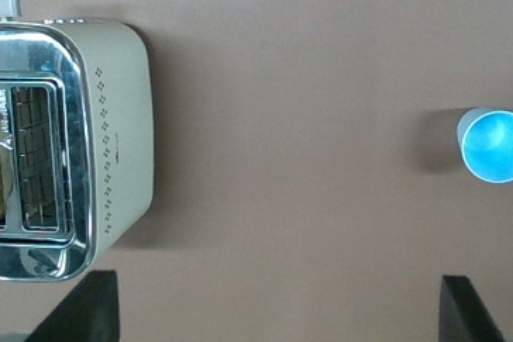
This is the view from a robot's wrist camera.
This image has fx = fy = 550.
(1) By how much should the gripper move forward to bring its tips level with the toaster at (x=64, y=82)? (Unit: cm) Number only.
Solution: 33.6
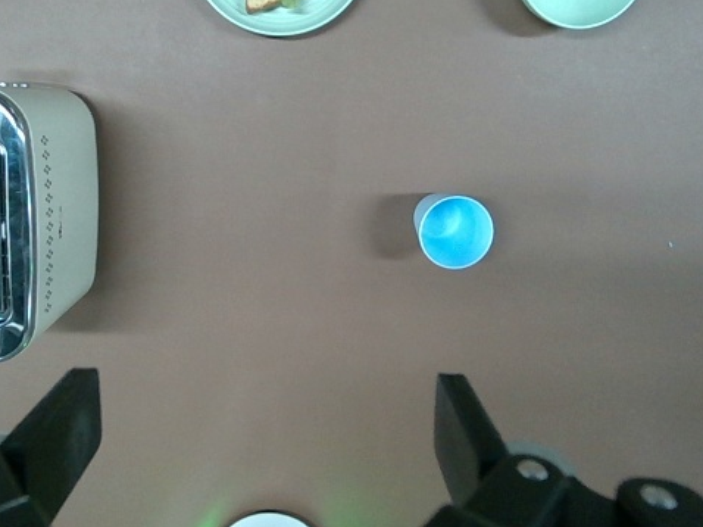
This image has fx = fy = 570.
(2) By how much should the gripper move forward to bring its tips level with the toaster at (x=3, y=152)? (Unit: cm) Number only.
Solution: 32.6
